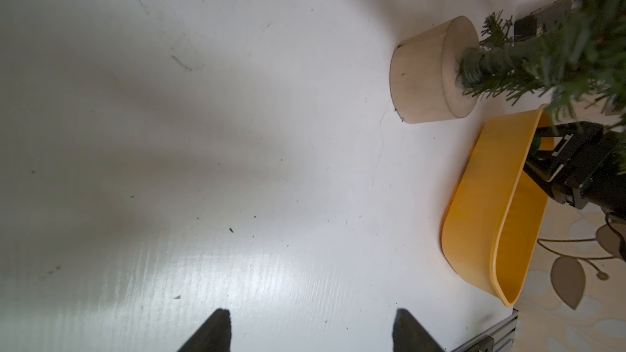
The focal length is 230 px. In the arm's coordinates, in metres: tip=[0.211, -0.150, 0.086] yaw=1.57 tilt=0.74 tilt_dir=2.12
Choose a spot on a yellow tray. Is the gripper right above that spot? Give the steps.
Yellow tray: pixel (498, 204)
Spot straight below the gripper: (243, 261)
Error right in the image ≈ 0.265 m
Error up in the image ≈ 0.017 m
Image right, in the arm's axes = (cos(yaw), sin(yaw)) = (cos(1.57), sin(1.57)) = (0.001, 1.000)
Image up, in the arm's axes = (-sin(yaw), cos(yaw)) = (-1.000, 0.001)
Move = error right * image right + error up * image up = 0.265 * (0.001, 1.000) + 0.017 * (-1.000, 0.001) = (-0.017, 0.265) m
Goal = tip + move = (0.211, -0.150) + (-0.017, 0.265) = (0.194, 0.115) m
Distance to move = sqrt((-0.017)^2 + 0.265^2) = 0.266 m
Lined up (within 0.02 m)? 0.266 >= 0.02, so no
